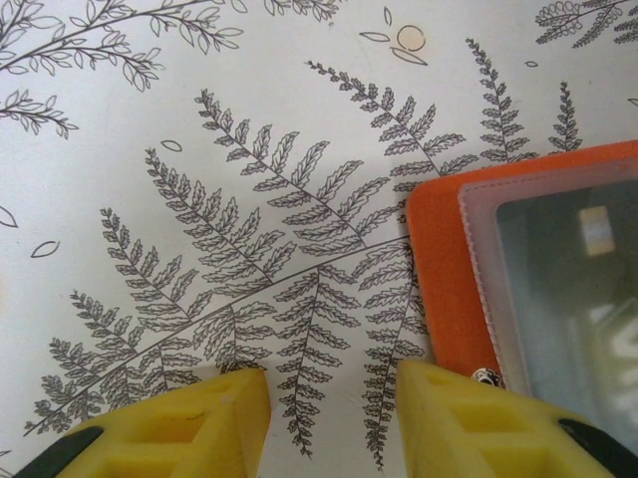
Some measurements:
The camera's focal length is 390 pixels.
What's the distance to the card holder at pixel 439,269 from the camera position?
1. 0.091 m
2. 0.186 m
1
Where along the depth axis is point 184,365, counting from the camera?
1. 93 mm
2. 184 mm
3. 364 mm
1
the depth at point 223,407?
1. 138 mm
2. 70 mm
2
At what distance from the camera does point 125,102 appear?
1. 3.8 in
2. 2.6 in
1
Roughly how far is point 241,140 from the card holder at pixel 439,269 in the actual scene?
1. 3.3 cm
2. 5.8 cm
2
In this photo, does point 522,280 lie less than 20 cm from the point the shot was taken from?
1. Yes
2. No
1
